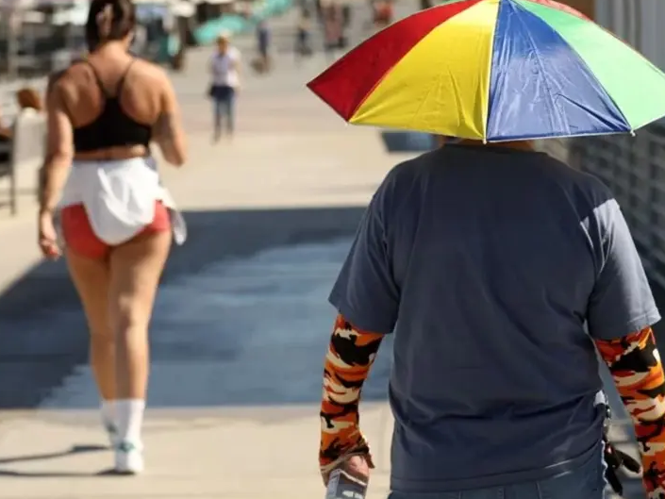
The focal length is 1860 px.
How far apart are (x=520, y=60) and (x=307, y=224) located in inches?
482

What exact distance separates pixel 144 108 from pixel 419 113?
362 cm

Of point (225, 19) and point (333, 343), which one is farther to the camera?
point (225, 19)

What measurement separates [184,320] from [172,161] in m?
3.79

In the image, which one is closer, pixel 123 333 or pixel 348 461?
pixel 348 461

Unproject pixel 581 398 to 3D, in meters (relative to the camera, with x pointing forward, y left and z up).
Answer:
(3.57, -0.48, -0.29)

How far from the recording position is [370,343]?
369 cm

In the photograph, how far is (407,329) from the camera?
356 centimetres

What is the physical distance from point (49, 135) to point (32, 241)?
26.3 feet

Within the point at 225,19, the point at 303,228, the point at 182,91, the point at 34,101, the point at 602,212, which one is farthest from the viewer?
the point at 225,19

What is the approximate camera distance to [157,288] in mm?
12151

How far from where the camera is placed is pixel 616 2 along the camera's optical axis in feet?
52.5

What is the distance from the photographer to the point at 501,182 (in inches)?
137

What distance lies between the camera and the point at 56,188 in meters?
7.06

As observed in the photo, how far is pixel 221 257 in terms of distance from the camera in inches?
536

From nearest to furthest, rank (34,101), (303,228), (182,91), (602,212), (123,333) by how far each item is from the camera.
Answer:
(602,212) < (123,333) < (303,228) < (34,101) < (182,91)

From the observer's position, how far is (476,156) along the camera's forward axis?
352cm

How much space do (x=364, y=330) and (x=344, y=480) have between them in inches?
12.0

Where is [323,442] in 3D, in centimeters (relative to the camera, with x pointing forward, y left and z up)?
(375, 2, -39)

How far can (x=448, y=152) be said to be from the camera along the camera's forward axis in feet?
11.6

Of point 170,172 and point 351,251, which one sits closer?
point 351,251

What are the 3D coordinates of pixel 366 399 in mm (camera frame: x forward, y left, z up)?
(8538, -156, -687)

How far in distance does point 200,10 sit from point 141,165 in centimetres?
6623
